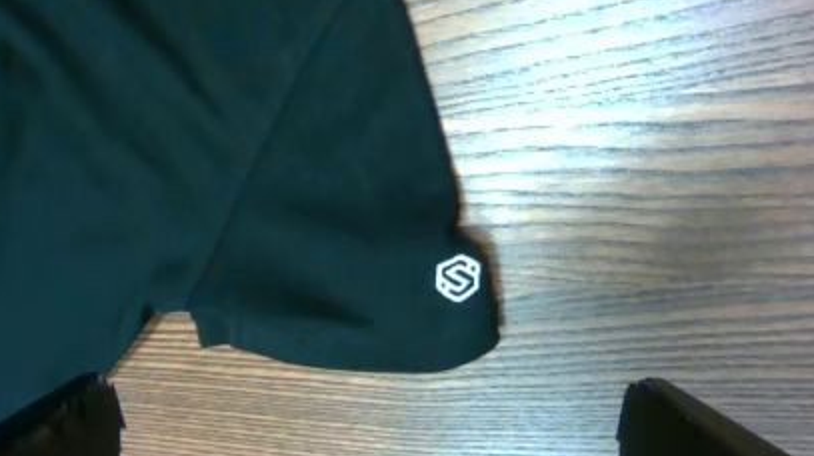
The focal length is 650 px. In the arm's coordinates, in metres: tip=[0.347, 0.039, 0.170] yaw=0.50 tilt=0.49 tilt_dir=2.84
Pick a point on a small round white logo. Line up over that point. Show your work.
Small round white logo: pixel (457, 269)
Where the gripper would land: (526, 225)
Gap right in the picture ≈ -0.028 m
Gap up in the picture ≈ -0.020 m
Picture right, in the arm's axes = (cos(yaw), sin(yaw)) = (cos(0.50), sin(0.50)) = (0.878, 0.479)
Picture up, in the arm's axes = (-sin(yaw), cos(yaw)) = (-0.479, 0.878)
Move = gap right × picture right + gap up × picture up = -0.028 × (0.878, 0.479) + (-0.020) × (-0.479, 0.878) = (-0.015, -0.031) m
Goal = tip + move = (0.347, 0.039) + (-0.015, -0.031) = (0.332, 0.008) m
Length of the move = √((-0.015)² + (-0.031)²) = 0.034 m
Lined up before moving (within 0.02 m)? 0.034 ≥ 0.02, so no
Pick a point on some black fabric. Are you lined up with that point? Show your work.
Black fabric: pixel (97, 113)
Where the gripper would land: (526, 225)
Gap right in the picture ≈ -0.221 m
Gap up in the picture ≈ 0.046 m
Picture right, in the arm's axes = (cos(yaw), sin(yaw)) = (cos(0.50), sin(0.50)) = (0.878, 0.479)
Picture up, in the arm's axes = (-sin(yaw), cos(yaw)) = (-0.479, 0.878)
Move = gap right × picture right + gap up × picture up = -0.221 × (0.878, 0.479) + 0.046 × (-0.479, 0.878) = (-0.216, -0.065) m
Goal = tip + move = (0.347, 0.039) + (-0.216, -0.065) = (0.131, -0.026) m
Length of the move = √((-0.216)² + (-0.065)²) = 0.226 m
Lined up (within 0.02 m)? 0.226 ≥ 0.02, so no
